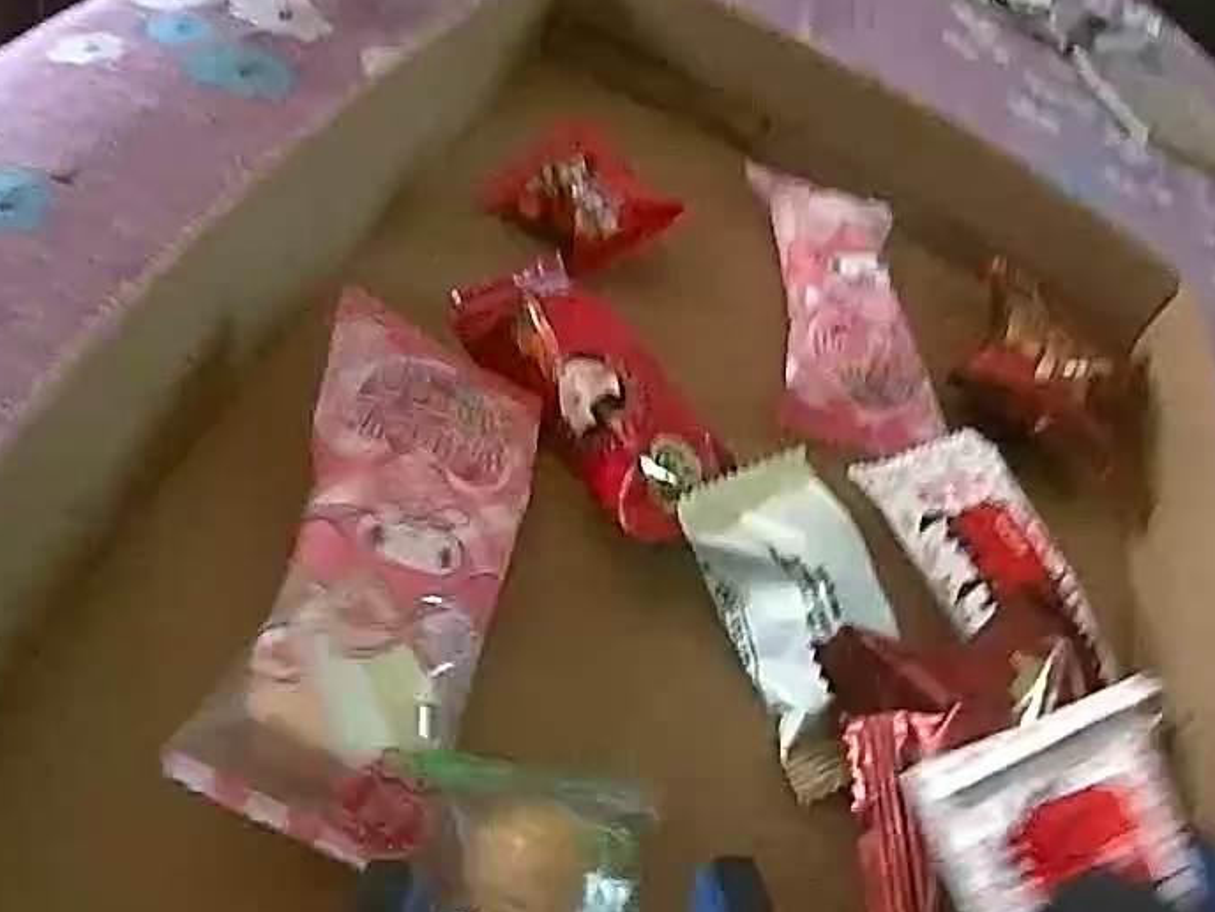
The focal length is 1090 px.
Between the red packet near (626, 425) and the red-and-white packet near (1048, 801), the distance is nine centimetres.
